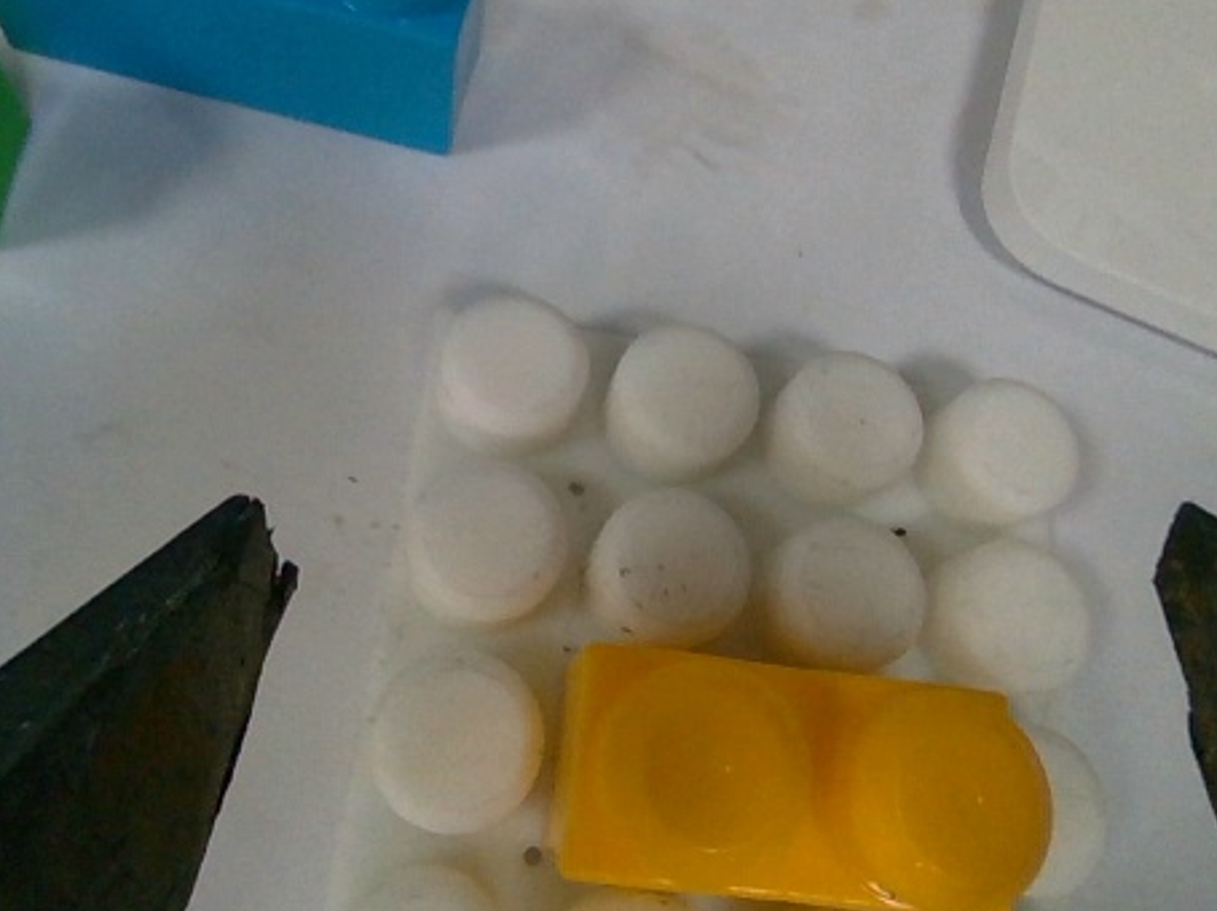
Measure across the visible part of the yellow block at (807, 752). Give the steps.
Actual size ≈ 3.0 cm
Opposite edges: (793, 901), (816, 672)
Apparent size = sqrt((816 - 793)^2 + (901 - 672)^2) = 230 px
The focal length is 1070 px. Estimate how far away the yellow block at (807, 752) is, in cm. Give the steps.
Distance = focal length * actual size / apparent size = 1070 * 3.0 / 230 = 14.0 cm
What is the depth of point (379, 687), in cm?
18.5
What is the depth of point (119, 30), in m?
0.210
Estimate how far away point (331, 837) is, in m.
0.175
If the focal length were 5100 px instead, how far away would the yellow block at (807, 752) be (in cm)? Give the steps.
Distance = focal length * actual size / apparent size = 5100 * 3.0 / 230 = 66.5 cm
